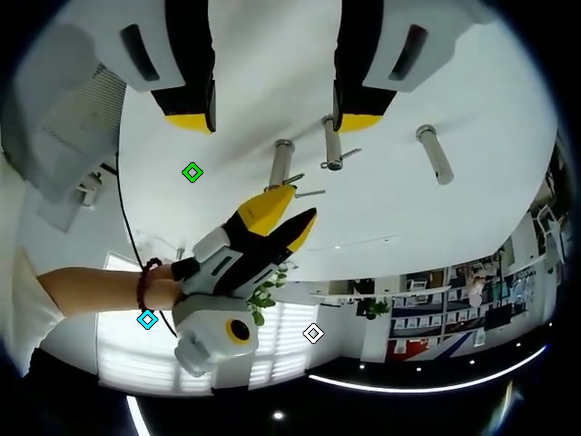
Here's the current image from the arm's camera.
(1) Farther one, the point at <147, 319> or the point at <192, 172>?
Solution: point at <147, 319>
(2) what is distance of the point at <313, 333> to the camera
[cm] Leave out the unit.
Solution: 378.7
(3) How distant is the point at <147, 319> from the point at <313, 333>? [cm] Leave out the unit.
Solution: 354.0
